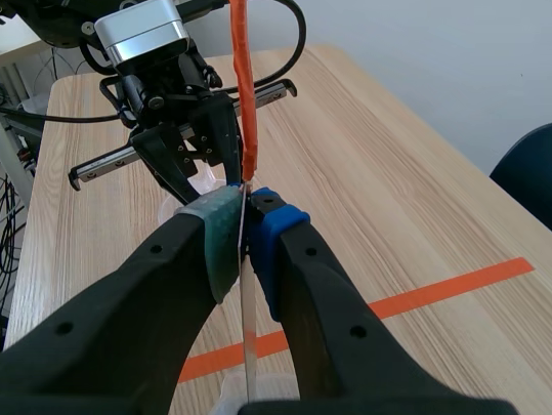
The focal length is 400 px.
(1) How much greater is the camera distance to pixel (x=91, y=240) than to pixel (x=262, y=365), in inches? Reply in plain English.
Solution: Pixel (x=91, y=240) is farther from the camera than pixel (x=262, y=365) by 4.5 inches.
(2) Could you check which is nearer to the camera, pixel (x=116, y=161) or pixel (x=458, y=210)? Reply in plain English.
Solution: Comparing pixel (x=116, y=161) with pixel (x=458, y=210), the nearer to the camera is pixel (x=116, y=161).
(3) Distance of pixel (x=91, y=240) relative to pixel (x=537, y=142), in inches? Reply in plain English.
Solution: In the real scene, pixel (x=537, y=142) and pixel (x=91, y=240) are separated by 23.9 inches, point to point.
(4) Please tell me the depth of pixel (x=537, y=142) as seen from the camera. (in inches) Reply in plain English.
Solution: In this image, the depth of pixel (x=537, y=142) is roughly 21.9 inches.
(5) Find the distance between pixel (x=466, y=100) and the camera. (in inches) Reply in plain English.
Solution: Looking through the camera, pixel (x=466, y=100) is about 38.8 inches away.
(6) Does pixel (x=370, y=98) fall at a range of less than 10 inches from the camera? Write 1 for yes and 0 for no.
Solution: 0
(7) Could you tell me how far apart pixel (x=370, y=98) and pixel (x=458, y=210) really are, in inches? Reply in plain English.
Solution: Pixel (x=458, y=210) lies at a distance from pixel (x=370, y=98) of about 11.8 inches.
